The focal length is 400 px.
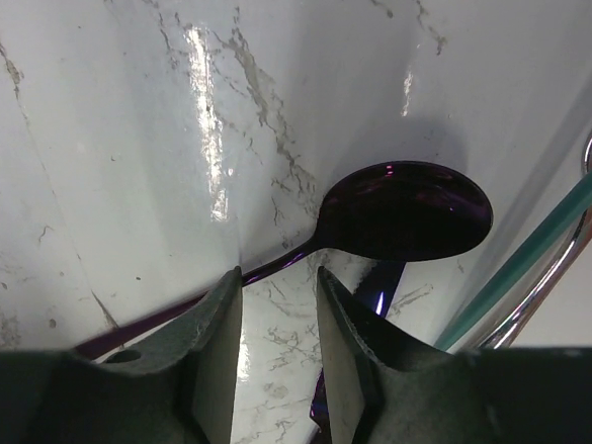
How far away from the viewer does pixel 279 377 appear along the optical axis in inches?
7.57

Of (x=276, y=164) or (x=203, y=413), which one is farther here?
(x=276, y=164)

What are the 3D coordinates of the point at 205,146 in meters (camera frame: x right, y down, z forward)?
(-0.029, -0.025, 0.128)

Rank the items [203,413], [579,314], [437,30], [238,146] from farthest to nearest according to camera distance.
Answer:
[579,314], [238,146], [437,30], [203,413]

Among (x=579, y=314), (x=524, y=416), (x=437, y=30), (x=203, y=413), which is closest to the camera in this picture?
(x=524, y=416)

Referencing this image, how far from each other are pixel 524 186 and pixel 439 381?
0.104 metres

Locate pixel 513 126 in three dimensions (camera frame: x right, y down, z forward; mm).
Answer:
(63, -27, 115)

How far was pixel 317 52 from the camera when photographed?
0.109 meters

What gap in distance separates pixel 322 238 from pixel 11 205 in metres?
0.121

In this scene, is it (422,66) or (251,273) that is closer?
(422,66)

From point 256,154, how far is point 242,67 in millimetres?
27

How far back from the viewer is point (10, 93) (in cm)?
12.4

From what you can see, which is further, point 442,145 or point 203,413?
point 442,145

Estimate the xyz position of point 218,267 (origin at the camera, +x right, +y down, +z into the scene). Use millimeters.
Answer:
(-31, 18, 157)

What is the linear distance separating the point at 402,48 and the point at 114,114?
8.9 centimetres

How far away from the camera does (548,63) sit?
105mm

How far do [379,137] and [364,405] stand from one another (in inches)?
3.19

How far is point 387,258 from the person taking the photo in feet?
0.446

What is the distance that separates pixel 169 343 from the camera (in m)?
0.081

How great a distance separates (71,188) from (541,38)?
0.155 meters

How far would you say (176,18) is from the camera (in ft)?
0.353

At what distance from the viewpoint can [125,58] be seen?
0.115m

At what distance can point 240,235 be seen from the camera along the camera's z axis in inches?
5.76
